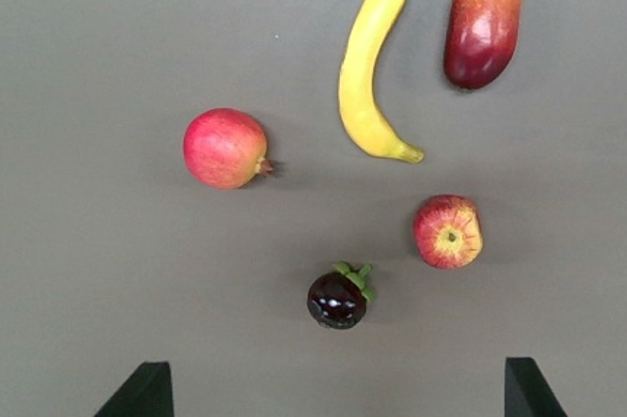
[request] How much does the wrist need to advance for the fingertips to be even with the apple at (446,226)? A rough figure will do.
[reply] That'd be 36 cm.
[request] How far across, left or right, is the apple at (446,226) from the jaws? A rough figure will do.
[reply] My estimate is 7 cm right.
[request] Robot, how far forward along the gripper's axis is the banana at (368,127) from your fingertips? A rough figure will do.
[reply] 38 cm forward.
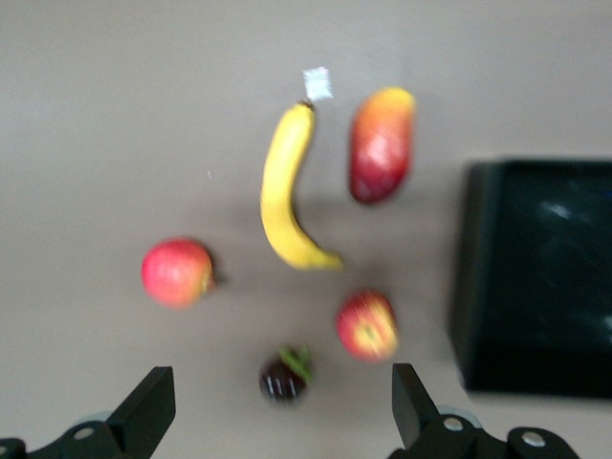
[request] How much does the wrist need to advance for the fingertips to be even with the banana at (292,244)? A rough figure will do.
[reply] That'd be 26 cm.
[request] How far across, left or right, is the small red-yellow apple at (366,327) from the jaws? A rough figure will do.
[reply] My estimate is 7 cm right.
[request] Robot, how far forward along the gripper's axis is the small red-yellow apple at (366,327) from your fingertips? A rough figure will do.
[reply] 24 cm forward.
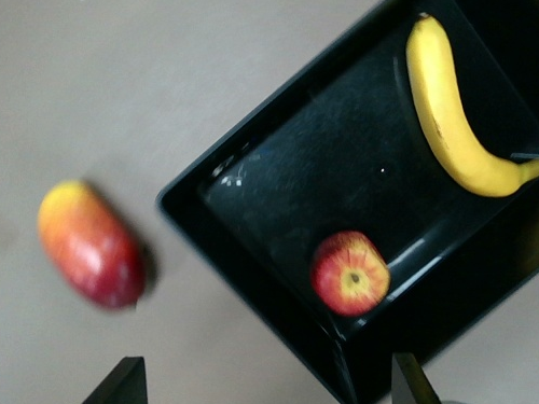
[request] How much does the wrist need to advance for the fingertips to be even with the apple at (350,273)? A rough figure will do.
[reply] That'd be 19 cm.
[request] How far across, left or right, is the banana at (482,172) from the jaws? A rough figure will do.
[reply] My estimate is 18 cm right.
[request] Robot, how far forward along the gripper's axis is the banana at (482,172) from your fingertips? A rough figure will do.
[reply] 23 cm forward.
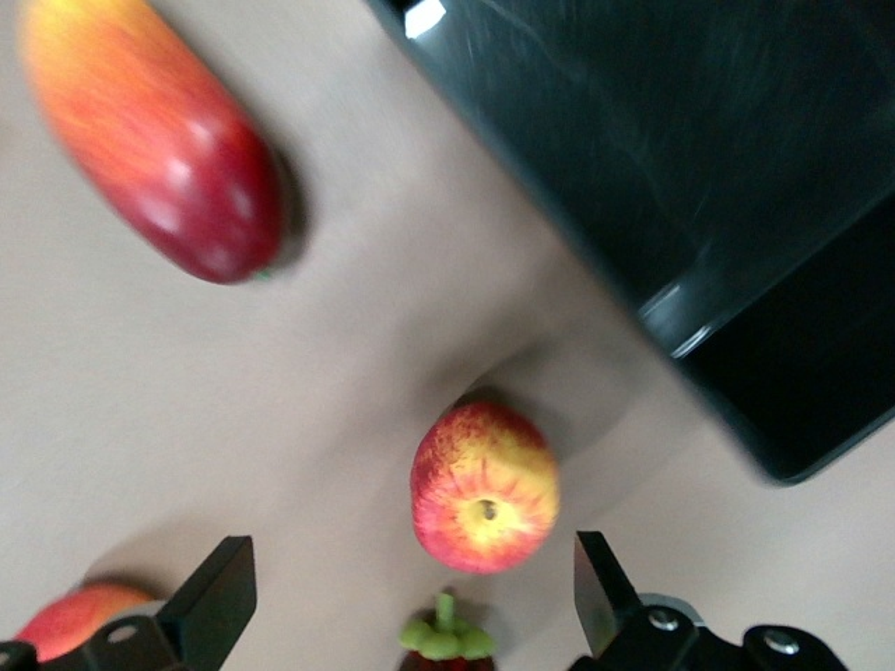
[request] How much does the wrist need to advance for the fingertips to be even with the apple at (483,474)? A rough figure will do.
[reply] That'd be 7 cm.
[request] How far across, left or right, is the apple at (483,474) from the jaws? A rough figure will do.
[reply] My estimate is 2 cm right.
